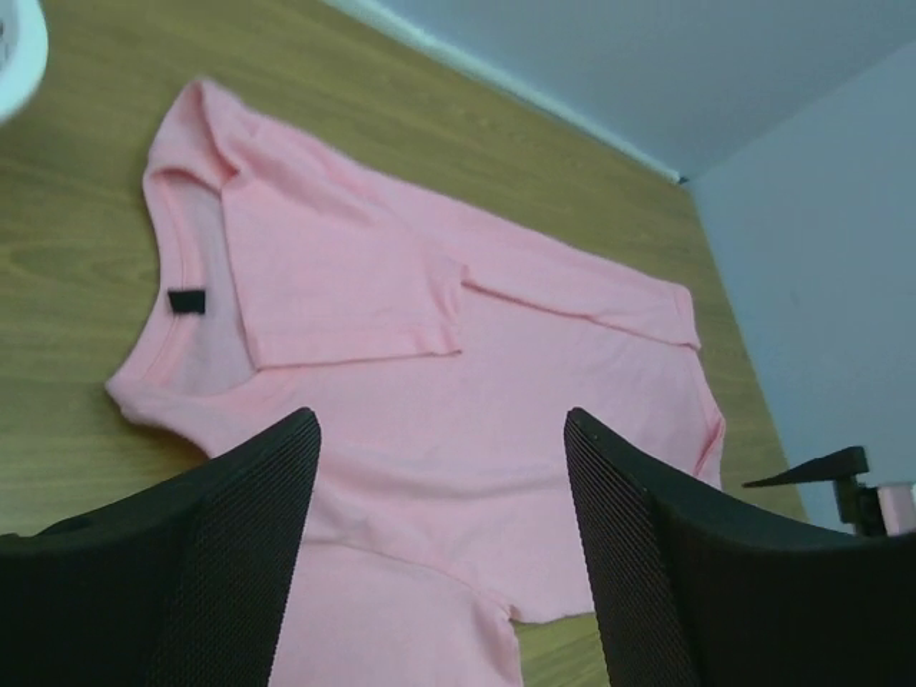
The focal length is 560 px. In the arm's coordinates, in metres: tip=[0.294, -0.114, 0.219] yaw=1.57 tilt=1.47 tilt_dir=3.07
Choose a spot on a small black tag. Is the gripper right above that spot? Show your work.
Small black tag: pixel (189, 301)
Going straight down, the gripper lands at: (220, 549)
Error right in the image ≈ -0.049 m
Error up in the image ≈ 0.131 m
Image right, in the arm's axes = (cos(yaw), sin(yaw)) = (cos(1.57), sin(1.57)) = (0.001, 1.000)
Image up, in the arm's axes = (-sin(yaw), cos(yaw)) = (-1.000, 0.001)
Move = error right × image right + error up × image up = -0.049 × (0.001, 1.000) + 0.131 × (-1.000, 0.001) = (-0.131, -0.049) m
Target = tip + move = (0.294, -0.114) + (-0.131, -0.049) = (0.163, -0.163) m
Distance to move = √((-0.131)² + (-0.049)²) = 0.140 m
Lined up (within 0.02 m)? 0.140 ≥ 0.02, so no
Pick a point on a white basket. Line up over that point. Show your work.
White basket: pixel (26, 50)
Going straight down, the gripper lands at: (220, 549)
Error right in the image ≈ -0.144 m
Error up in the image ≈ 0.163 m
Image right, in the arm's axes = (cos(yaw), sin(yaw)) = (cos(1.57), sin(1.57)) = (0.001, 1.000)
Image up, in the arm's axes = (-sin(yaw), cos(yaw)) = (-1.000, 0.001)
Move = error right × image right + error up × image up = -0.144 × (0.001, 1.000) + 0.163 × (-1.000, 0.001) = (-0.163, -0.144) m
Target = tip + move = (0.294, -0.114) + (-0.163, -0.144) = (0.131, -0.258) m
Distance to move = √((-0.163)² + (-0.144)²) = 0.217 m
Lined up already (within 0.02 m)? 0.217 ≥ 0.02, so no
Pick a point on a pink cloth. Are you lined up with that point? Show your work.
Pink cloth: pixel (440, 332)
Going straight down, the gripper lands at: (220, 549)
Error right in the image ≈ 0.127 m
Error up in the image ≈ 0.179 m
Image right, in the arm's axes = (cos(yaw), sin(yaw)) = (cos(1.57), sin(1.57)) = (0.001, 1.000)
Image up, in the arm's axes = (-sin(yaw), cos(yaw)) = (-1.000, 0.001)
Move = error right × image right + error up × image up = 0.127 × (0.001, 1.000) + 0.179 × (-1.000, 0.001) = (-0.179, 0.127) m
Target = tip + move = (0.294, -0.114) + (-0.179, 0.127) = (0.115, 0.013) m
Distance to move = √((-0.179)² + 0.127²) = 0.219 m
Lined up (within 0.02 m)? 0.219 ≥ 0.02, so no
